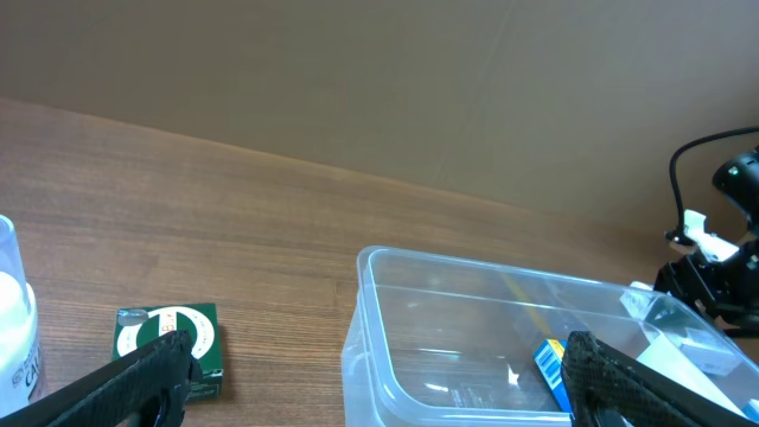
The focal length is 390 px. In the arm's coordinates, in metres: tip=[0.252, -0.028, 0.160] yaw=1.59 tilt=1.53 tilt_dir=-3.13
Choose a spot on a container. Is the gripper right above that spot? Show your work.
Container: pixel (457, 316)
Where the gripper would land: below the picture
Error right in the picture: about 0.110 m
Error up in the picture: about 0.181 m
Picture right, in the arm's axes = (cos(yaw), sin(yaw)) = (cos(1.59), sin(1.59)) = (-0.019, 1.000)
Picture up, in the arm's axes = (-sin(yaw), cos(yaw)) = (-1.000, -0.019)
Move = error right * picture right + error up * picture up = 0.110 * (-0.019, 1.000) + 0.181 * (-1.000, -0.019) = (-0.183, 0.107) m
Goal = tip + move = (0.252, -0.028) + (-0.183, 0.107) = (0.069, 0.079) m
Length of the move = sqrt((-0.183)^2 + 0.107^2) = 0.212 m
Lined up (within 0.02 m)? 0.212 >= 0.02, so no
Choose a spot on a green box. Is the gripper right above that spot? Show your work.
Green box: pixel (144, 322)
Where the gripper would land: below the picture
Error right in the picture: about -0.118 m
Error up in the picture: about 0.121 m
Picture right, in the arm's axes = (cos(yaw), sin(yaw)) = (cos(1.59), sin(1.59)) = (-0.019, 1.000)
Picture up, in the arm's axes = (-sin(yaw), cos(yaw)) = (-1.000, -0.019)
Move = error right * picture right + error up * picture up = -0.118 * (-0.019, 1.000) + 0.121 * (-1.000, -0.019) = (-0.119, -0.120) m
Goal = tip + move = (0.252, -0.028) + (-0.119, -0.120) = (0.133, -0.148) m
Length of the move = sqrt((-0.119)^2 + (-0.120)^2) = 0.169 m
Lined up (within 0.02 m)? 0.169 >= 0.02, so no
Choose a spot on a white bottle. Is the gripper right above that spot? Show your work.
White bottle: pixel (21, 386)
Where the gripper would land: below the picture
Error right in the picture: about -0.119 m
Error up in the picture: about 0.034 m
Picture right, in the arm's axes = (cos(yaw), sin(yaw)) = (cos(1.59), sin(1.59)) = (-0.019, 1.000)
Picture up, in the arm's axes = (-sin(yaw), cos(yaw)) = (-1.000, -0.019)
Move = error right * picture right + error up * picture up = -0.119 * (-0.019, 1.000) + 0.034 * (-1.000, -0.019) = (-0.032, -0.120) m
Goal = tip + move = (0.252, -0.028) + (-0.032, -0.120) = (0.220, -0.148) m
Length of the move = sqrt((-0.032)^2 + (-0.120)^2) = 0.124 m
Lined up (within 0.02 m)? 0.124 >= 0.02, so no
